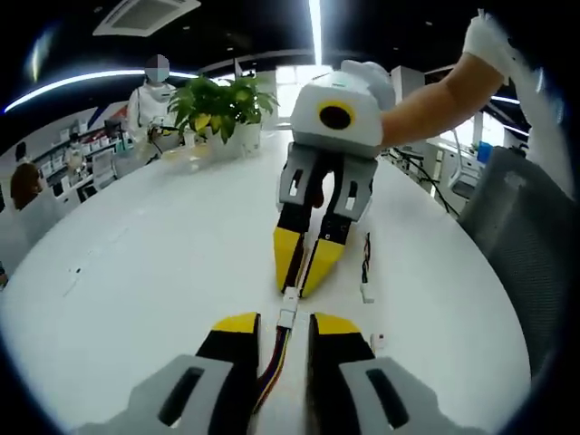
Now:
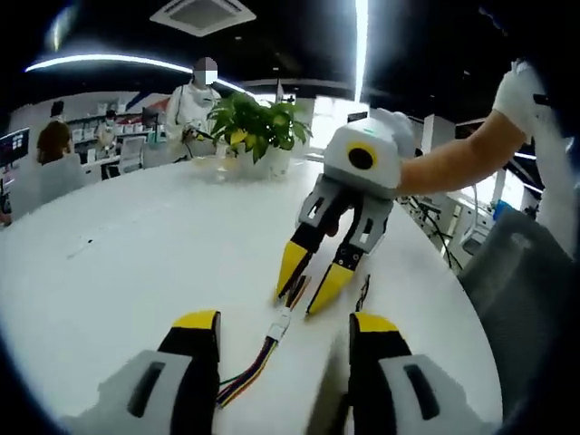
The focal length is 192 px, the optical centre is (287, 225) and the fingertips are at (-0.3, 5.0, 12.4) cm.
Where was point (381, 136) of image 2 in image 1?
[354, 89]
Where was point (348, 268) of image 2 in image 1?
[337, 242]
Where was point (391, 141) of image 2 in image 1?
[367, 94]
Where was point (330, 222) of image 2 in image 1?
[314, 194]
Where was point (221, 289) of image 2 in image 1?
[219, 285]
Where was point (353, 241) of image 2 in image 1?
[338, 210]
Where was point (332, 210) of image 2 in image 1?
[313, 181]
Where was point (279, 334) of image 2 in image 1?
[290, 320]
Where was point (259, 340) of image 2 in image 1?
[271, 331]
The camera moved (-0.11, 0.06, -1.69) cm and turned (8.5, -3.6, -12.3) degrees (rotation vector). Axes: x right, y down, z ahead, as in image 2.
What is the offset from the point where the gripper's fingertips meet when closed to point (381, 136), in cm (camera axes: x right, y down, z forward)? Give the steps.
In image 1: (354, 89)
Lens distortion: too large to triangulate
Estimated depth ≈ 13.9 cm
Right of the camera ≈ 8.1 cm
Down from the camera ≈ -7.7 cm
From the fingertips = (right, down, depth) - fingertips = (8.1, -7.7, 13.9) - (-0.3, 5.0, 12.4) = (8.4, -12.7, 1.5) cm
Between the fingers? no
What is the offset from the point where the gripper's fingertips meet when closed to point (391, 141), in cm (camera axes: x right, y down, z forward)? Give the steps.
In image 1: (367, 94)
Lens distortion: too large to triangulate
Estimated depth ≈ 13.5 cm
Right of the camera ≈ 8.8 cm
Down from the camera ≈ -7.1 cm
From the fingertips = (right, down, depth) - fingertips = (8.8, -7.1, 13.5) - (-0.3, 5.0, 12.4) = (9.1, -12.1, 1.1) cm
Between the fingers? no
